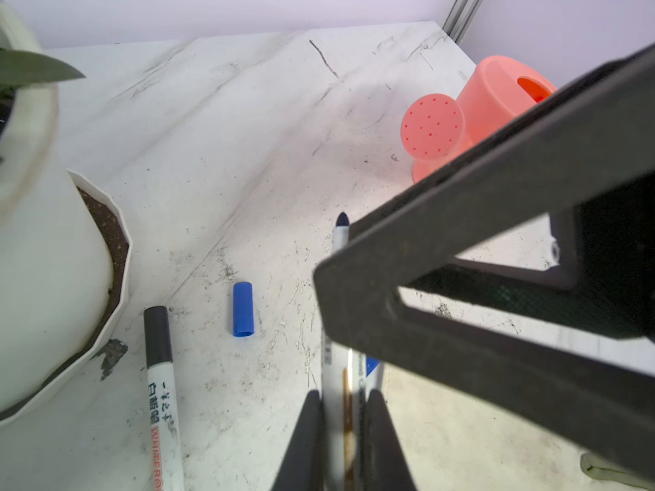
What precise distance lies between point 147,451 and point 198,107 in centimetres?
26.5

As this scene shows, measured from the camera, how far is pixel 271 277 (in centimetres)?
25.0

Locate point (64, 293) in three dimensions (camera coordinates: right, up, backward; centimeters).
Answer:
(-12.4, -2.1, -15.7)

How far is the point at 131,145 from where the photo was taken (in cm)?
27.2

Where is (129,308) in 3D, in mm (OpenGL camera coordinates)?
(-131, -39, -218)

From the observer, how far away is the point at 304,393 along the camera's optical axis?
0.219 meters

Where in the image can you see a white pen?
[332, 349]

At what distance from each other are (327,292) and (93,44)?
15.32 inches

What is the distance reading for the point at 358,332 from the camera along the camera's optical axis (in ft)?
0.199

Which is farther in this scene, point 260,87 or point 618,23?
point 618,23

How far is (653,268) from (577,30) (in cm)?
53.6

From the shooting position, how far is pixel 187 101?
0.308 metres

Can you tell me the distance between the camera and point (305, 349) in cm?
23.2

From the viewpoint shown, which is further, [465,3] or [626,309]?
[465,3]

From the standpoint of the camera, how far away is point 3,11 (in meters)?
0.116

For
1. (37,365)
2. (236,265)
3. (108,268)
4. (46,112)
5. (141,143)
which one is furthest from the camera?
(141,143)

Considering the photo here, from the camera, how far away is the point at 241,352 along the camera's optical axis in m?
0.222

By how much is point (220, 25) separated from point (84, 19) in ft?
0.416
